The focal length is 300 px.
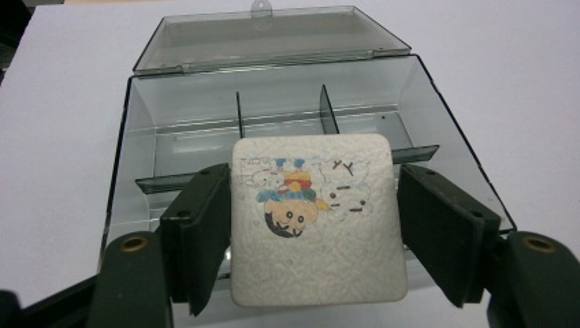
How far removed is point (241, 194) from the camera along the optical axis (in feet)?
0.296

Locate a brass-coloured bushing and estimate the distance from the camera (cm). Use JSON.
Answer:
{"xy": [134, 242], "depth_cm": 6.7}

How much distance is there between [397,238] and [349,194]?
0.062 feet

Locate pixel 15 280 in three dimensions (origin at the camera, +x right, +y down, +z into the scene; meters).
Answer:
(-0.145, 0.061, 0.156)

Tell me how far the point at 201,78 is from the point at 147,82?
0.032 metres

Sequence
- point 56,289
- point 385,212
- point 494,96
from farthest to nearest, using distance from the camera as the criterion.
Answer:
point 494,96, point 56,289, point 385,212

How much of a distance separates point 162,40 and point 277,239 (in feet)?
0.709

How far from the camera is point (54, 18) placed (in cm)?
27.0

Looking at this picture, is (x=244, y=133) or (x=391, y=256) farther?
(x=244, y=133)

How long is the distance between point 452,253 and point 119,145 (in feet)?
0.489

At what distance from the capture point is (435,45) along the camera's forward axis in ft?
0.900

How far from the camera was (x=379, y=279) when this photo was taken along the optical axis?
0.085 metres

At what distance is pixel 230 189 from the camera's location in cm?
9.1

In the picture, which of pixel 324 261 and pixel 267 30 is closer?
pixel 324 261

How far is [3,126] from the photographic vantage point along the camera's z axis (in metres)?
0.205

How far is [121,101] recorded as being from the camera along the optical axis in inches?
8.73

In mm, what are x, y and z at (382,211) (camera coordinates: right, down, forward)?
(28, 14, 90)

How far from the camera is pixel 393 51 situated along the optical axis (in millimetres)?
196
